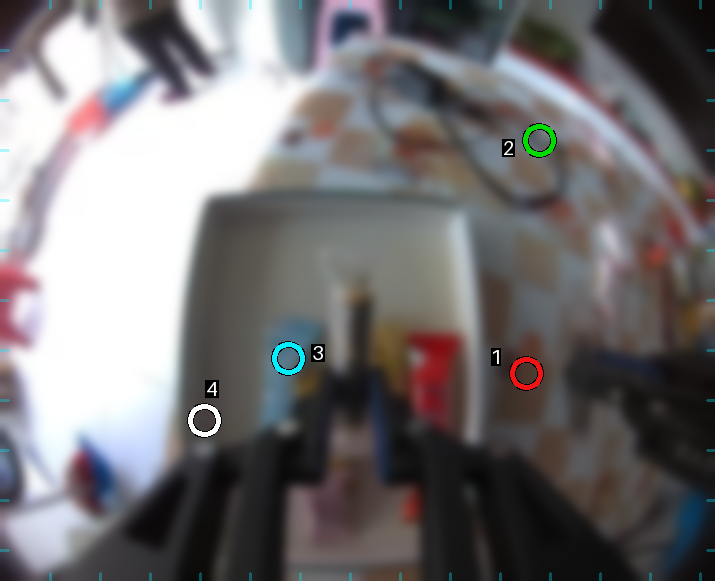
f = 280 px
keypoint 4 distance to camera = 0.172 metres
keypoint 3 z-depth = 0.176 metres
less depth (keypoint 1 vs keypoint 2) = Keypoint 1
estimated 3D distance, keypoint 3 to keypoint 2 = 0.409 metres
